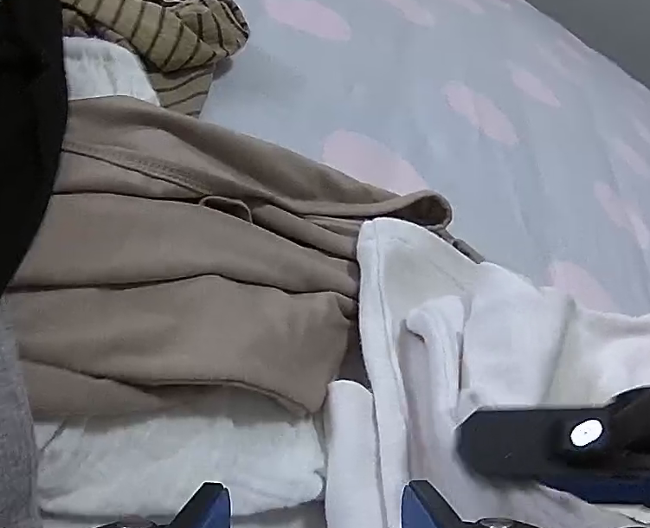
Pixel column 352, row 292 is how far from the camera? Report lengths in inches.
10.3 inches
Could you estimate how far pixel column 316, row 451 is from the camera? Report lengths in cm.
20.1 centimetres
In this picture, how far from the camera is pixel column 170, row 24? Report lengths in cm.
31.4 centimetres
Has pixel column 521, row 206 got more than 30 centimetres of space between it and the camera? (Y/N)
Y
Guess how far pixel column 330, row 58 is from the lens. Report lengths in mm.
433 millimetres
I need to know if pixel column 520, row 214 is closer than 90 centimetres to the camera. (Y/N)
Y
